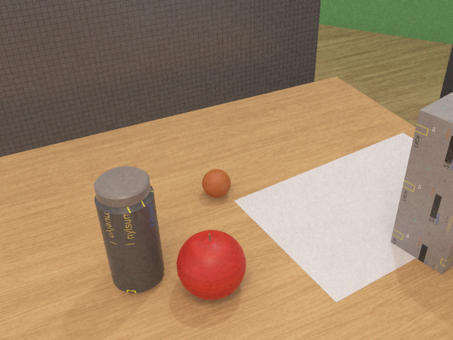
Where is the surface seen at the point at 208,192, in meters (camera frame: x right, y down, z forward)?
(-0.026, 0.033, 0.734)

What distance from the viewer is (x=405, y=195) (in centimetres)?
61.2

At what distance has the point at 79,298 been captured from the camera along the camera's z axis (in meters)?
0.602

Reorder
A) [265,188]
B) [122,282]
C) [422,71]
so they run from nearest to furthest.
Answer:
[122,282] < [265,188] < [422,71]

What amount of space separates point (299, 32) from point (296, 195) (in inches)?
19.58

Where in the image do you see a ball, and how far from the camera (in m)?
(216,183), 0.726 m

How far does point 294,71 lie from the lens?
1158 millimetres

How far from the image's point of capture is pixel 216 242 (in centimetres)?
56.7

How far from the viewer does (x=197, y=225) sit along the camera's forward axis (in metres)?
0.704

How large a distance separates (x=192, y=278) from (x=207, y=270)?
0.022m

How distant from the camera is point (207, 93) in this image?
1089 mm

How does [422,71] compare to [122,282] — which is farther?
[422,71]

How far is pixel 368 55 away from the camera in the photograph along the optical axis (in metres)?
3.233

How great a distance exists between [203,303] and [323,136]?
41.9 cm

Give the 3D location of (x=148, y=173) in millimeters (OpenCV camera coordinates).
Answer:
(-125, 6, 809)

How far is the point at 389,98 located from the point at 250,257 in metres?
2.323

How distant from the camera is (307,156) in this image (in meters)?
0.837

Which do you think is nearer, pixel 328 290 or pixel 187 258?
pixel 187 258
